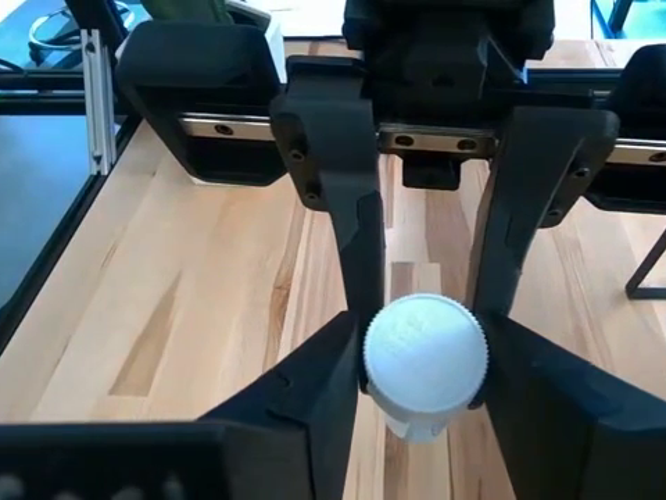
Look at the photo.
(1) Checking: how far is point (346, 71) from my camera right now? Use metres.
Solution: The estimated depth of point (346, 71) from the camera is 0.135 m.
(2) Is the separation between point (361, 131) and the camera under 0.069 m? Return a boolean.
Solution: False
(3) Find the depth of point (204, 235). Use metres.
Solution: Relative to the camera, point (204, 235) sits at a depth of 0.452 m.
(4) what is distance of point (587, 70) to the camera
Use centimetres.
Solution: The z-distance from the camera to point (587, 70) is 53.2 cm.
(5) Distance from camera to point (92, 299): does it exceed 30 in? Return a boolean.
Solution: False
